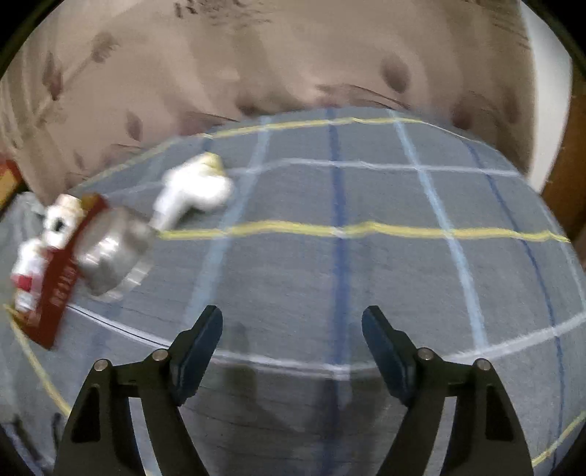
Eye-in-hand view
| the point at (309,119) camera range | 31.3 centimetres |
| larger camera distance the bowl seen at (110,253) or the point at (345,125) | the point at (345,125) |
| the point at (151,89) vs the socks seen at (194,192) nearer camera | the socks seen at (194,192) |
| depth at the point at (202,165) | 23.8 centimetres |
